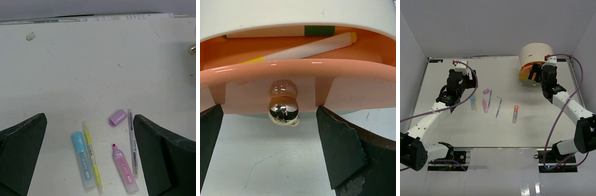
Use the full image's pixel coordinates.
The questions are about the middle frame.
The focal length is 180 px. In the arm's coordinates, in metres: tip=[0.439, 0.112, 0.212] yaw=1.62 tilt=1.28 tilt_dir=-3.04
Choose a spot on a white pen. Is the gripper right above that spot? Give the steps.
White pen: pixel (312, 48)
Going straight down, the gripper lands at: (291, 139)
Gap right in the picture ~ 0.041 m
Gap up in the picture ~ 0.055 m
Picture right, in the arm's axes = (cos(yaw), sin(yaw)) = (cos(1.62), sin(1.62)) = (-0.049, 0.999)
Picture up, in the arm's axes = (-sin(yaw), cos(yaw)) = (-0.999, -0.049)
Move = gap right * picture right + gap up * picture up = 0.041 * (-0.049, 0.999) + 0.055 * (-0.999, -0.049) = (-0.057, 0.038) m
Target = tip + move = (0.439, 0.112) + (-0.057, 0.038) = (0.382, 0.150) m
Length of the move = sqrt((-0.057)**2 + 0.038**2) = 0.069 m
Lined up (within 0.02 m)? 0.069 >= 0.02, so no
